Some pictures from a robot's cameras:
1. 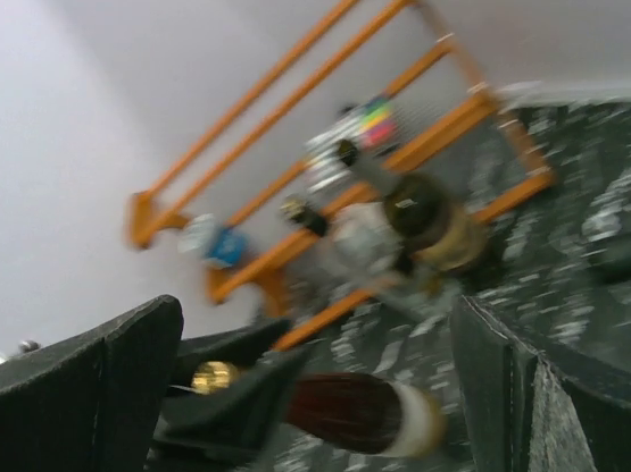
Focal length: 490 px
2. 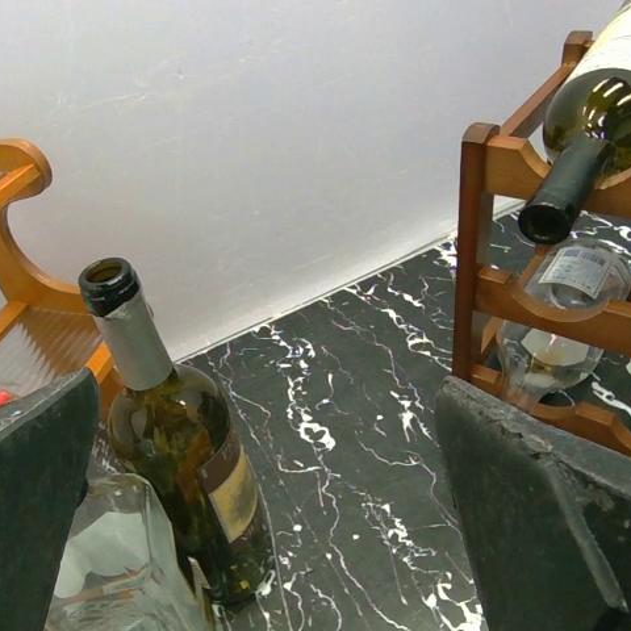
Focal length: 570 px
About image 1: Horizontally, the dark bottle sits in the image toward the right.
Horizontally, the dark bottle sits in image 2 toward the left.
